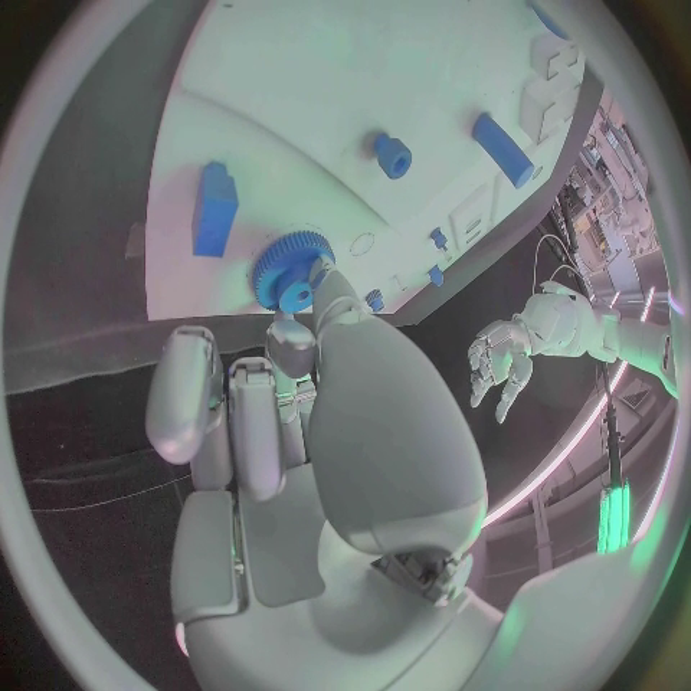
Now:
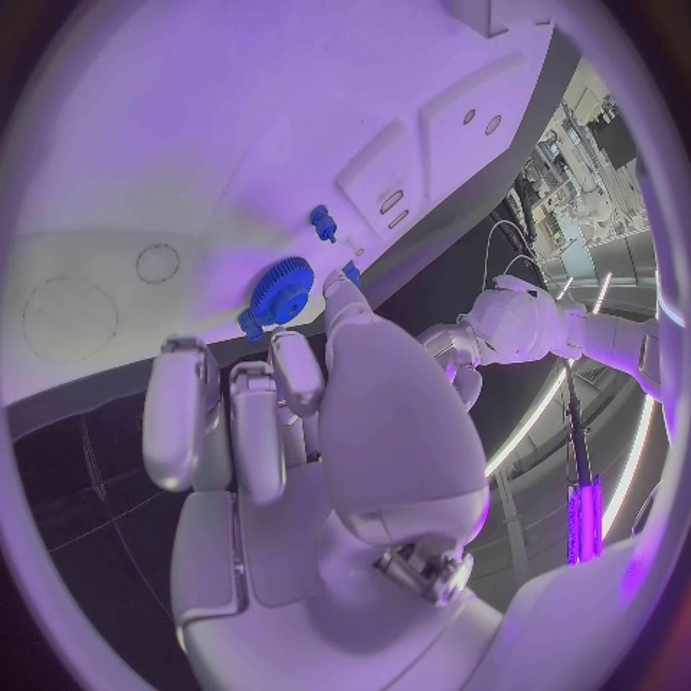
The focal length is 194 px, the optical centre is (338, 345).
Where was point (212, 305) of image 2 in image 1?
[363, 281]
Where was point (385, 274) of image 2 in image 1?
[451, 279]
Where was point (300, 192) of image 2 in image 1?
[434, 219]
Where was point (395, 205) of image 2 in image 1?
[474, 228]
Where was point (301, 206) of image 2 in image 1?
[431, 227]
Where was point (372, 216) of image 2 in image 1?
[460, 235]
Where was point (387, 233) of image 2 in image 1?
[464, 246]
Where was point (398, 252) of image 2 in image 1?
[464, 261]
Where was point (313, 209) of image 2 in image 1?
[435, 229]
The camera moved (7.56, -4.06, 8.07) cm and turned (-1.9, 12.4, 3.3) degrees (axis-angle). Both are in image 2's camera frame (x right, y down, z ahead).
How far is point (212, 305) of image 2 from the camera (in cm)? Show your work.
Same point in image 1: (363, 281)
Lens distortion: too large to triangulate
Depth ≈ 13.1 cm
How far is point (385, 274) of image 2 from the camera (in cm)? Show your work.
Same point in image 1: (451, 279)
Lens distortion: too large to triangulate
Depth ≈ 36.5 cm
